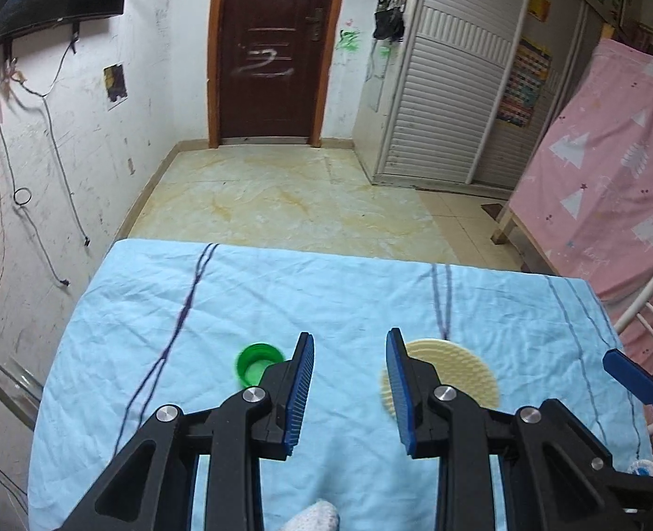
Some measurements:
Q: What's nearer the camera in this picture, the pale yellow ridged disc located at (445, 372) or the brown door located at (271, 43)?
A: The pale yellow ridged disc, I think.
Q: What's nearer the camera in this picture, the light-blue tablecloth located at (346, 287) or pixel (179, 382)?
A: Pixel (179, 382), I think.
Q: What's nearer the camera in this picture, pixel (190, 454) or pixel (437, 76)?
A: Pixel (190, 454), I think.
Q: What's nearer the camera in this picture, pixel (235, 171) or pixel (360, 253)?
A: Pixel (360, 253), I think.
Q: What's nearer the camera in this picture, pixel (424, 343) or pixel (310, 246)?
A: Pixel (424, 343), I think.
